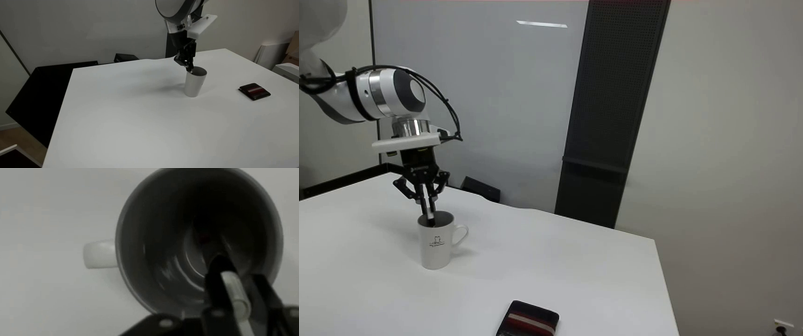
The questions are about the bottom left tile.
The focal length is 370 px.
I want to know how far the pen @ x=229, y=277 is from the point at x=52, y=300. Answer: roughly 22.7 centimeters
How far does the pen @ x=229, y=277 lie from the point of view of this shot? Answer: roughly 16.5 centimeters
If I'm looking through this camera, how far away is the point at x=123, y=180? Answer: roughly 32.9 centimeters
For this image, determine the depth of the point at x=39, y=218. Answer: roughly 35.3 centimeters
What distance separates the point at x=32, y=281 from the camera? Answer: roughly 35.6 centimeters
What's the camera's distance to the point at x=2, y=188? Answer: roughly 36.4 centimeters
